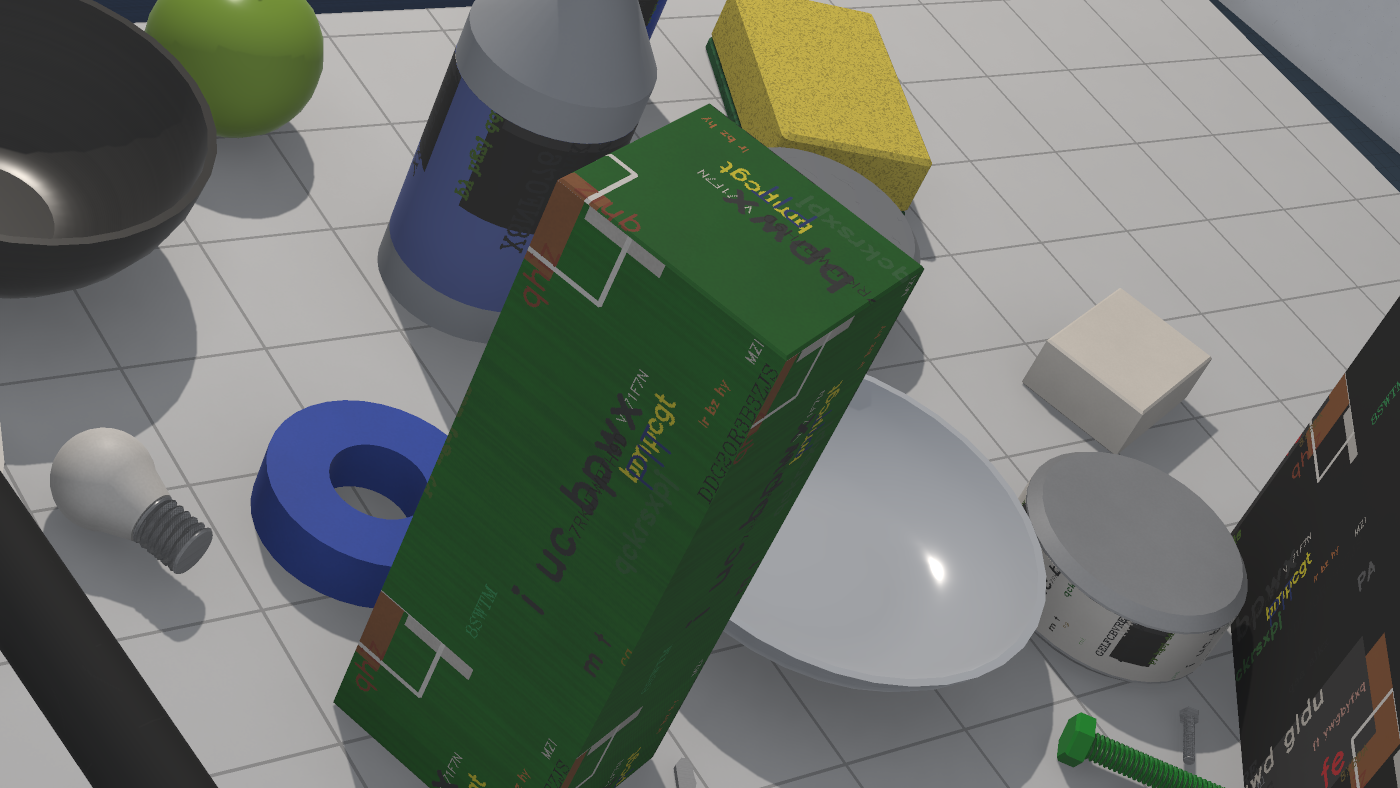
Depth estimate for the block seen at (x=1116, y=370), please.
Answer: around 39.3 inches
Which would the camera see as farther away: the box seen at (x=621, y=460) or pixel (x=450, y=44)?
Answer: pixel (x=450, y=44)
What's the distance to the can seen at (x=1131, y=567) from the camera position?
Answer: around 35.2 inches
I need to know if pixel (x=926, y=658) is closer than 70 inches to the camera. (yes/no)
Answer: yes
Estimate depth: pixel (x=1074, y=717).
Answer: around 33.9 inches
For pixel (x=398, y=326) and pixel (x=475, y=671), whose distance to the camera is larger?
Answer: pixel (x=398, y=326)
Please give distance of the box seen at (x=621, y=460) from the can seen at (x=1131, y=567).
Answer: around 11.3 inches
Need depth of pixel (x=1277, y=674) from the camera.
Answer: around 35.1 inches
